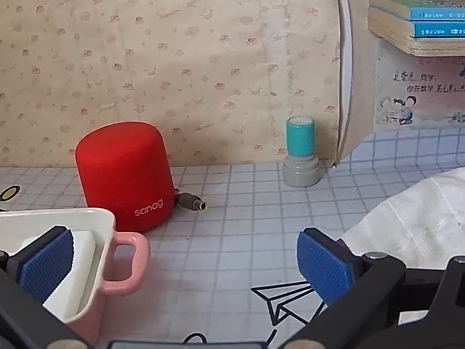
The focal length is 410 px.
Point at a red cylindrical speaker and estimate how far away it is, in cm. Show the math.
Pixel: (122, 160)
Opposite edges: (83, 188), (169, 167)
Size in pixels = sqrt((169 - 83)^2 + (188 - 167)^2) = 89 px
Physical size: about 7.3 cm
Distance from the camera = focal length * physical size / size in pixels = 410 * 7.3 / 89 = 33.6 cm
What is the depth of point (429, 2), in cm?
24.6
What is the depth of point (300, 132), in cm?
35.4
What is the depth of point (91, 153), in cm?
31.7
